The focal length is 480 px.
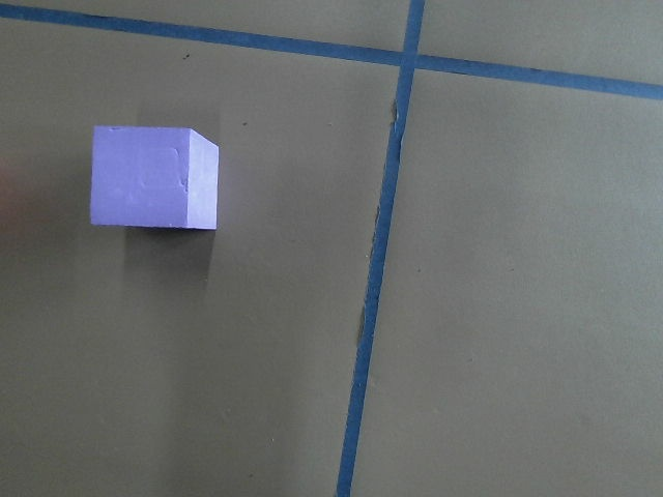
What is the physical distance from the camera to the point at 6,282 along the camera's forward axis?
0.355m

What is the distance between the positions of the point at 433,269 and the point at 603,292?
119mm

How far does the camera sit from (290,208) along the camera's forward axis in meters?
0.344

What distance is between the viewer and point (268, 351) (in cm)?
34.5

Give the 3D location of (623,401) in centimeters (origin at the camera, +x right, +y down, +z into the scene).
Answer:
(20.3, 10.8, 33.4)

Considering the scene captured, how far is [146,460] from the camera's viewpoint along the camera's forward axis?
0.350 meters

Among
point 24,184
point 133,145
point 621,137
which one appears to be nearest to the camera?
point 133,145

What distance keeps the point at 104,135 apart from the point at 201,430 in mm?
214

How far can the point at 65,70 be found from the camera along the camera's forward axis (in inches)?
13.85

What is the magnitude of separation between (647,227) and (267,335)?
27.7 cm

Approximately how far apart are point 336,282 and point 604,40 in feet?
0.828

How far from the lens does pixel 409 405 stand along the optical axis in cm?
34.1

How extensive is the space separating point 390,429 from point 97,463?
8.50 inches

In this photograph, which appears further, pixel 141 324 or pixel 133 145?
pixel 141 324

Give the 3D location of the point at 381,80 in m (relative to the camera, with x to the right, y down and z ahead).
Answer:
(0.035, -0.118, 0.340)

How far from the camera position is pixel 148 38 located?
1.144 ft

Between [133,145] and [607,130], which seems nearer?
[133,145]

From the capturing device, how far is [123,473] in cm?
35.1

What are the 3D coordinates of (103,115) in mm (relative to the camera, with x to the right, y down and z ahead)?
(-168, -97, 351)

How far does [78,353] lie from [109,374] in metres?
0.028

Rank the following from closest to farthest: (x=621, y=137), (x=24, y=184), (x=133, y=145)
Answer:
(x=133, y=145) < (x=621, y=137) < (x=24, y=184)

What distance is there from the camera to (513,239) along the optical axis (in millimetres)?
337
